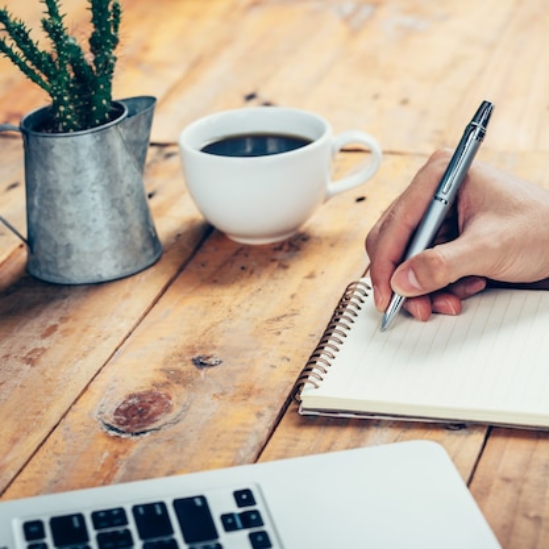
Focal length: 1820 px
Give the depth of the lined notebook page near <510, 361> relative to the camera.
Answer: Maybe 0.873 m.
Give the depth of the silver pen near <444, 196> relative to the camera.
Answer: Maybe 0.936 m.
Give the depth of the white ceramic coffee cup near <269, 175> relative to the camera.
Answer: Maybe 0.994 m.
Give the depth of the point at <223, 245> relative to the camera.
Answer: Maybe 1.030 m.
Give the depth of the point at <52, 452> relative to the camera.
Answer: Maybe 0.842 m.
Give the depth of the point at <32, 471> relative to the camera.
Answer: Maybe 0.828 m.
